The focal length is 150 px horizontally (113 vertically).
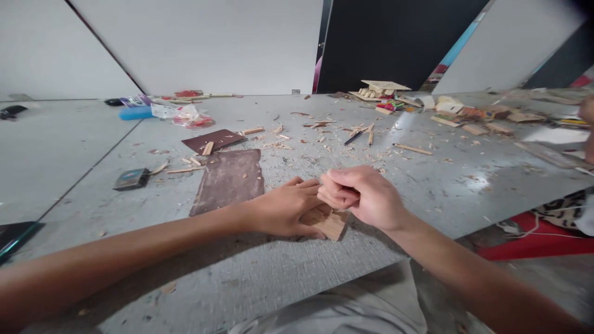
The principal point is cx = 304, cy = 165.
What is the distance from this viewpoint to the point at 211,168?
356mm

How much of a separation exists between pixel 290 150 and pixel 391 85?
34.82 inches

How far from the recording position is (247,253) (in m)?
0.223

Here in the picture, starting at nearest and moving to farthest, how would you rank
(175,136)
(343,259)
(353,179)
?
(353,179) < (343,259) < (175,136)

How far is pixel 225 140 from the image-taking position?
44.9cm

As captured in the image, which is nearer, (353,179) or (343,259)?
(353,179)

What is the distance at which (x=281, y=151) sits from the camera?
43.0 cm

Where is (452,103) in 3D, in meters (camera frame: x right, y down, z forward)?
(0.748, -0.416, 0.760)

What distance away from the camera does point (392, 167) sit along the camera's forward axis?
1.328 feet

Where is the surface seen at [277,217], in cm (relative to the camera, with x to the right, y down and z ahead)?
(-3.6, 9.6, 20.6)

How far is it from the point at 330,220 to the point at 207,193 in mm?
250

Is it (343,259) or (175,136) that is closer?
(343,259)

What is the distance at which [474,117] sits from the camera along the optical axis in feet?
2.335

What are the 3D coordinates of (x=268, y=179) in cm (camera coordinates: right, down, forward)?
(-8.2, 4.4, 34.1)

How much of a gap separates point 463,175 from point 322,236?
44.4 centimetres

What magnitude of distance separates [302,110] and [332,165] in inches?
17.56

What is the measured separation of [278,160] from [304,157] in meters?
0.074

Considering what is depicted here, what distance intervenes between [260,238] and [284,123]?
19.54 inches

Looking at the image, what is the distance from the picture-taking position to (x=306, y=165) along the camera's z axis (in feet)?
1.272

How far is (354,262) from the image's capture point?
0.223 m

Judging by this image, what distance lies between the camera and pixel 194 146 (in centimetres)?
42.4

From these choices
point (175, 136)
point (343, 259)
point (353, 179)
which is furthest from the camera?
point (175, 136)
